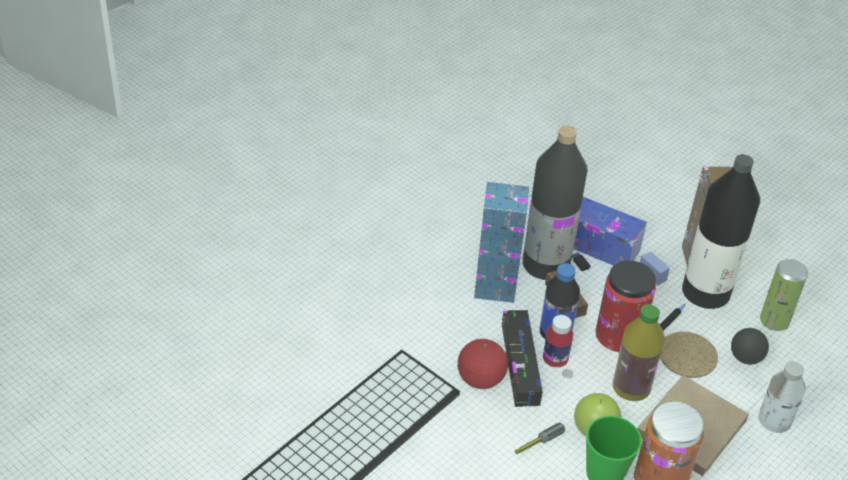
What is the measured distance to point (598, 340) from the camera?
2227mm

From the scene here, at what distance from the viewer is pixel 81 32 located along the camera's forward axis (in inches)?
98.07

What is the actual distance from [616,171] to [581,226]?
25.4 cm

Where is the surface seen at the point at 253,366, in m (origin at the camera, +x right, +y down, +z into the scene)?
(-0.283, 0.210, 2.159)

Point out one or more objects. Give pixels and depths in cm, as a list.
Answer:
- cup [611,444]: 203.5 cm
- bottle [558,342]: 214.5 cm

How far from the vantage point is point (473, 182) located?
251.2 cm

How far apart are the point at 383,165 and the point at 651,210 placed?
52.4 cm

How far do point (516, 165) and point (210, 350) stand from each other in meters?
0.74

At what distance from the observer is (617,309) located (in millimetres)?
2145

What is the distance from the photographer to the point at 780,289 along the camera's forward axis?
86.70 inches

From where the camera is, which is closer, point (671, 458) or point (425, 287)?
point (671, 458)

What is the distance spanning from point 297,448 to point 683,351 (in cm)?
68.4

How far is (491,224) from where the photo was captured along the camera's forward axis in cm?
216.3

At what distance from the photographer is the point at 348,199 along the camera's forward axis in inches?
96.88

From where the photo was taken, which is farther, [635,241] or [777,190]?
[777,190]

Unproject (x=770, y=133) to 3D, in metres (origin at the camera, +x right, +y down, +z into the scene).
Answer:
(0.710, -0.218, 2.663)

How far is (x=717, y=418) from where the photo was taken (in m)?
2.10

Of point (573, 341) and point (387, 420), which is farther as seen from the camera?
point (573, 341)
